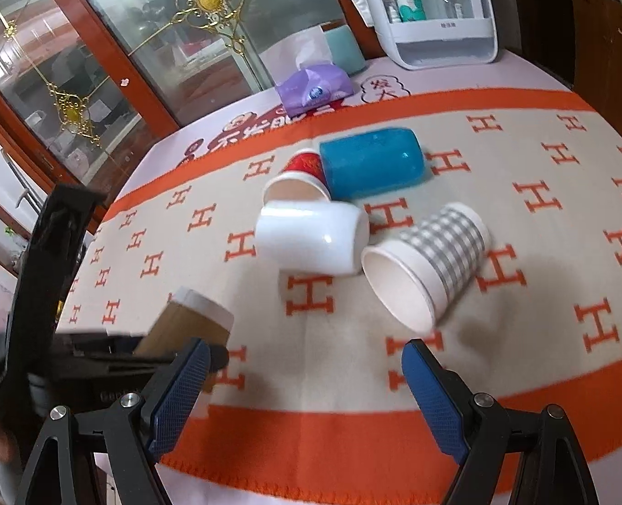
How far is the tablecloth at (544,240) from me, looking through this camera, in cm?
20.8 cm
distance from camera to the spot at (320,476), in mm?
168 mm
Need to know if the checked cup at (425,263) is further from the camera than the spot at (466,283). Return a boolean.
false
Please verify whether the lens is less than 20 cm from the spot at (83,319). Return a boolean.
false
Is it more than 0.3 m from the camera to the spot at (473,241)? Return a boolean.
false
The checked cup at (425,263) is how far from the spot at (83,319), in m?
0.599 m
